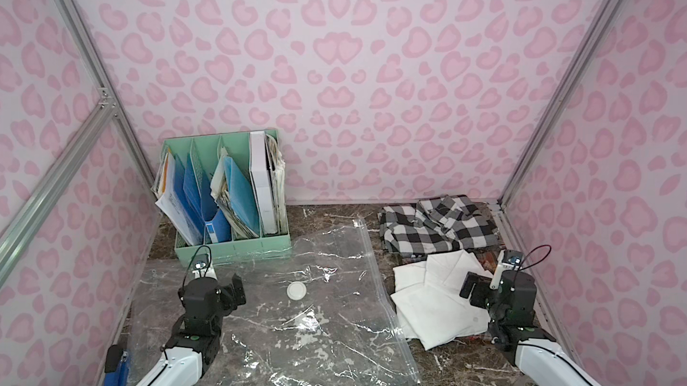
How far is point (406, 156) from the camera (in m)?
1.140
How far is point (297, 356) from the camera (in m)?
0.898
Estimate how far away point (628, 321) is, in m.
0.802
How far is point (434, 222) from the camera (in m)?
1.125
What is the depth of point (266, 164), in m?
0.965
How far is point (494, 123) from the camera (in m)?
1.045
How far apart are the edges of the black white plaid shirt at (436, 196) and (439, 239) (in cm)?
16.8
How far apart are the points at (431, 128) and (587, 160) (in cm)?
40.0
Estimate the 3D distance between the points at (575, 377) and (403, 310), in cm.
44.5
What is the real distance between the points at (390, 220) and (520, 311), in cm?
53.1
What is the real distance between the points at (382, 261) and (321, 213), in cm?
27.3
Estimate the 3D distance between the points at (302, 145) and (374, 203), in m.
0.327
